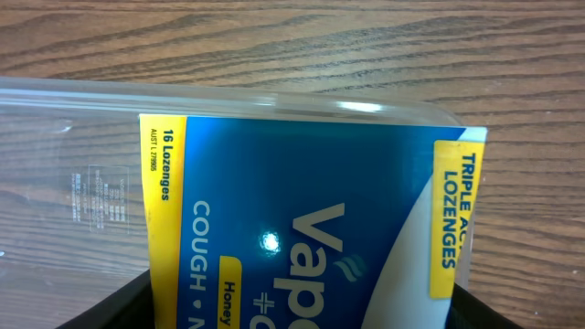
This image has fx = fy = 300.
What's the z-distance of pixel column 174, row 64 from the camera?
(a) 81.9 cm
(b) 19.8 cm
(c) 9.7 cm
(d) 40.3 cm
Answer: b
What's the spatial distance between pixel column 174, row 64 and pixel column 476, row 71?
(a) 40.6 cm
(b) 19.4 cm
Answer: b
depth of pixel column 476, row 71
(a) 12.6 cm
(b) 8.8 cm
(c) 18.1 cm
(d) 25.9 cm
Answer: c
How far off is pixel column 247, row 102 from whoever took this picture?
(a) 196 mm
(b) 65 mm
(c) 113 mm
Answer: a
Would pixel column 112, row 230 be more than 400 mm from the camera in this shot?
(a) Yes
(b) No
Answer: b
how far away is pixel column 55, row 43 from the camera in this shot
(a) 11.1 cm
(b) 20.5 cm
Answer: b
